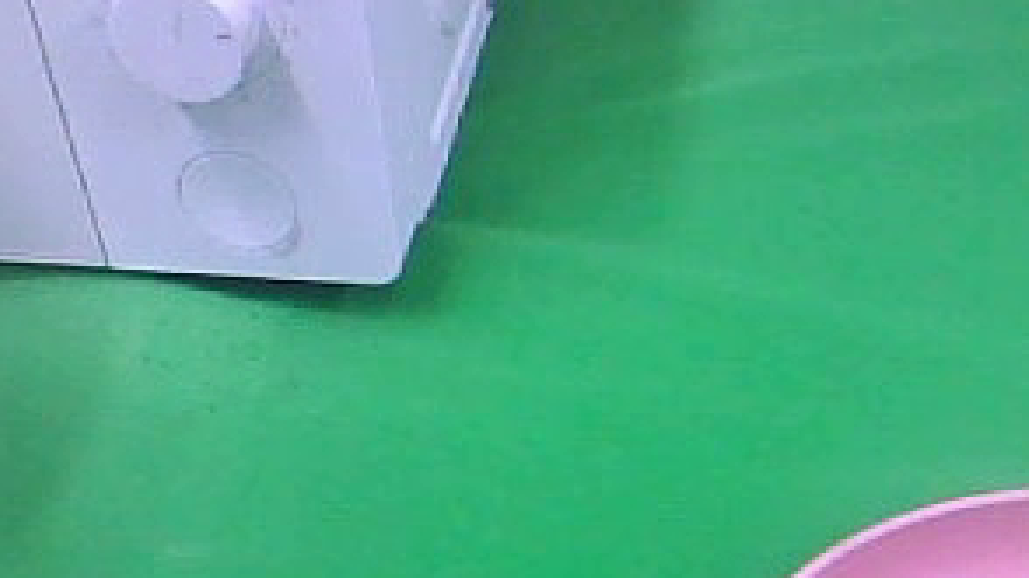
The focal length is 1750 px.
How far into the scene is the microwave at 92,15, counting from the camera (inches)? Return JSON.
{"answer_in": 18.5}
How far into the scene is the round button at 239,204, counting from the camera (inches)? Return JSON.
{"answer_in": 20.2}
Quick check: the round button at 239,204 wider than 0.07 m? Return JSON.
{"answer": false}
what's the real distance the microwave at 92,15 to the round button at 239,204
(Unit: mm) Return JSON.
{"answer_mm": 67}
